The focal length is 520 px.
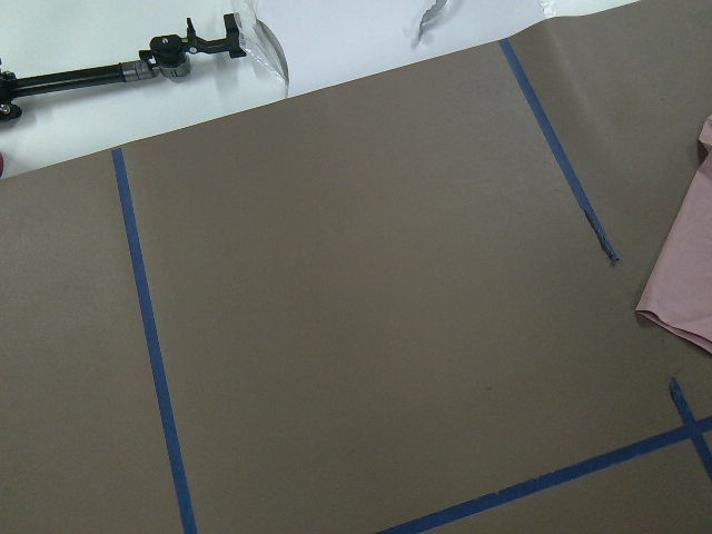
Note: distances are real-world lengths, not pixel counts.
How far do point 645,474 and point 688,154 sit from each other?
29.6 centimetres

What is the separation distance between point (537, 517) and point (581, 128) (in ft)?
1.150

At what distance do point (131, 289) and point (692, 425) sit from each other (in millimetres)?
484

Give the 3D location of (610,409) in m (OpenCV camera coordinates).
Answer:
(0.206, 0.114, 0.420)

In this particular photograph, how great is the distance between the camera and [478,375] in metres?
0.430

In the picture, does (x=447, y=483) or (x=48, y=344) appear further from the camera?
(x=48, y=344)

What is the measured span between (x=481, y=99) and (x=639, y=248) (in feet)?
0.666

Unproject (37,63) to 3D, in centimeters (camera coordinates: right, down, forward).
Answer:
(-39.5, -25.5, 63.7)

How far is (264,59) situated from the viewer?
63.4 centimetres

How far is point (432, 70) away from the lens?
0.521 m

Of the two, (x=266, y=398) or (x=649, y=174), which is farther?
(x=649, y=174)

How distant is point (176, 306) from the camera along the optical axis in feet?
1.488

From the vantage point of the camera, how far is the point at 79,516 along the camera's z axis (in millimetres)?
404

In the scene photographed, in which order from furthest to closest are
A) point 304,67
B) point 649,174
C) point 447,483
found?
1. point 304,67
2. point 649,174
3. point 447,483

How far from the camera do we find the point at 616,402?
42.1 cm

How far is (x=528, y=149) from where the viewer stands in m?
0.492

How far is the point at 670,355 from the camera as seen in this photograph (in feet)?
1.416

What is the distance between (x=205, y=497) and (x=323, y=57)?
1.649 feet

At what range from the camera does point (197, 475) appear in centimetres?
41.1

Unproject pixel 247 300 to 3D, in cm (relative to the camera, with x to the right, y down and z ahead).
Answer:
(-9.6, 2.7, 45.4)

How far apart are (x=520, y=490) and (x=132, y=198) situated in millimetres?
421

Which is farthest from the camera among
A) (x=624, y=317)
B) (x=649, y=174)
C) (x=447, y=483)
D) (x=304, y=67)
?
(x=304, y=67)
